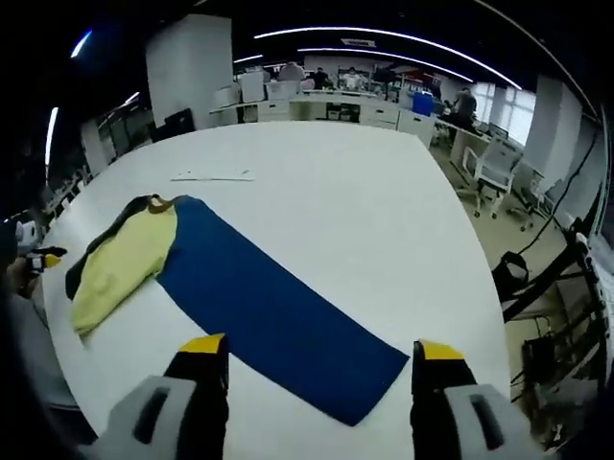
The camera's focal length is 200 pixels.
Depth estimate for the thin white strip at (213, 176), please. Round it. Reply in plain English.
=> The thin white strip at (213, 176) sits about 43 cm away.
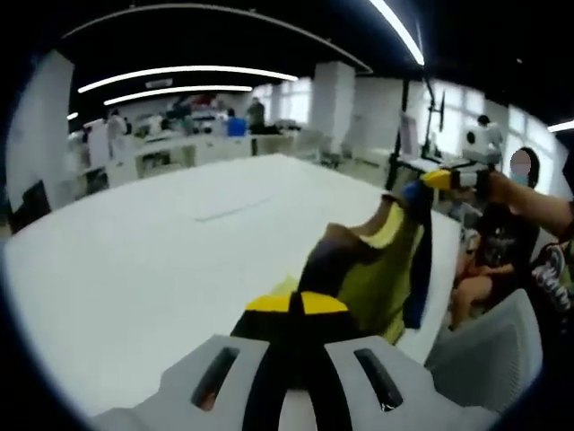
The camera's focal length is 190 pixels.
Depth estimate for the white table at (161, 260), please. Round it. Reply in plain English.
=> The white table at (161, 260) sits about 32 cm away.
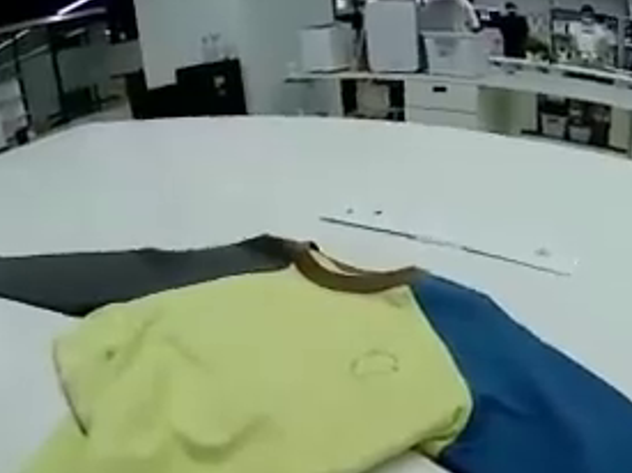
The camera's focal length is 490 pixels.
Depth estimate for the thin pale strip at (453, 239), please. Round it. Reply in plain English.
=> The thin pale strip at (453, 239) sits about 51 cm away.
